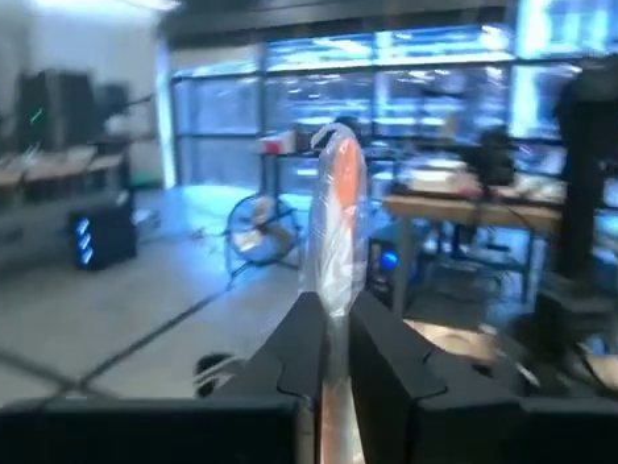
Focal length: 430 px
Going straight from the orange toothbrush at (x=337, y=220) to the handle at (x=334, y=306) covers 0.02 m.
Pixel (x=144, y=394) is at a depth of 1.96 m.
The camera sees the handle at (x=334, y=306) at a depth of 0.10 m.
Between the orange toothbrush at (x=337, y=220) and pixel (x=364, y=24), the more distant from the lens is pixel (x=364, y=24).
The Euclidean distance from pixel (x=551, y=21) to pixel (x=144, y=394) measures 4.08 m.
